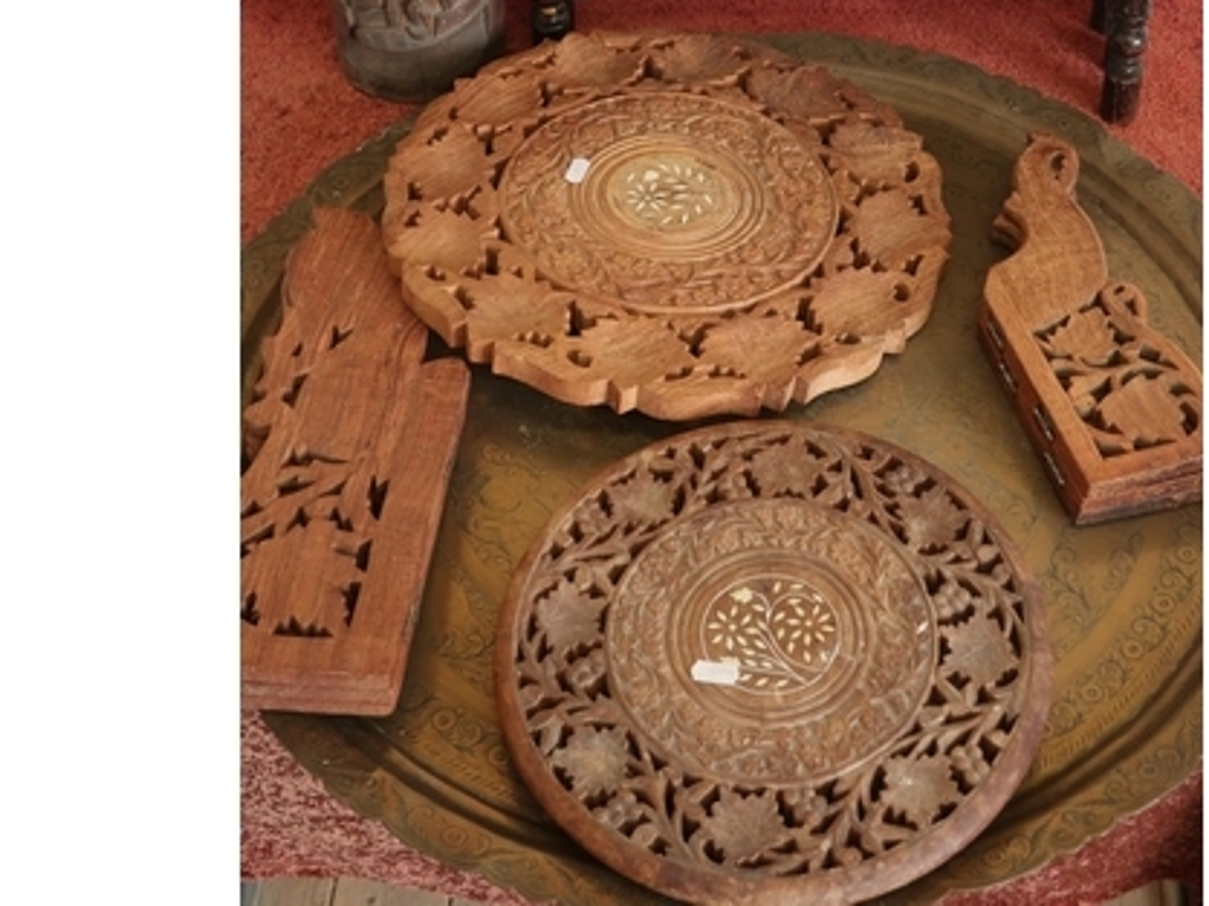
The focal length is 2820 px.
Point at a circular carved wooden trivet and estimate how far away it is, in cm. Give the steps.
Location: (666, 227)
Opposite edges: (389, 204), (944, 244)
Span in the image = √((944 - 389)² + (244 - 204)²) = 556 px
Actual span ≈ 33.8 cm
Distance from the camera = focal length × actual span / span in the image = 2820 × 33.8 / 556 = 171.4 cm
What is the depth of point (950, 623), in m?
1.504
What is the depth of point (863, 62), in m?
1.891
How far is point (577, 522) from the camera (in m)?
1.550
